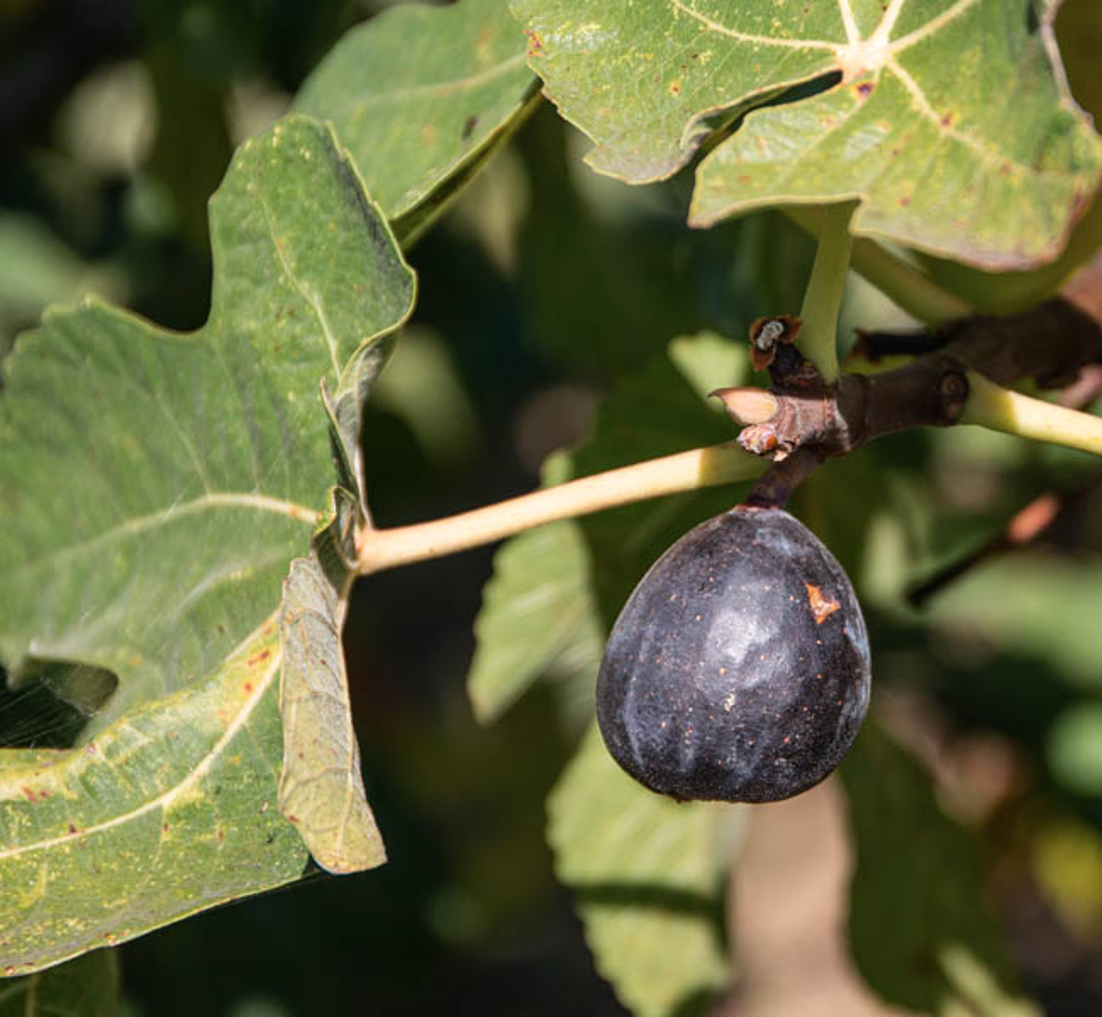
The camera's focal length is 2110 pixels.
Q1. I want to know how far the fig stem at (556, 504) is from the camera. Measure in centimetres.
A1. 32.5

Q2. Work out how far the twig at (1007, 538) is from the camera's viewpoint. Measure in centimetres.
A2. 43.5

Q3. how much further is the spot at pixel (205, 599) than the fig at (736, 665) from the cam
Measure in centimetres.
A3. 6.1

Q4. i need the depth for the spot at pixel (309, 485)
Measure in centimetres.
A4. 34.9

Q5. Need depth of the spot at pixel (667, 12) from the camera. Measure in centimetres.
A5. 32.8

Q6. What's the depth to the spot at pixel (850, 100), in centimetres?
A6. 30.8

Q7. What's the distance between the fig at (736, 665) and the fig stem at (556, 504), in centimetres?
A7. 4.2

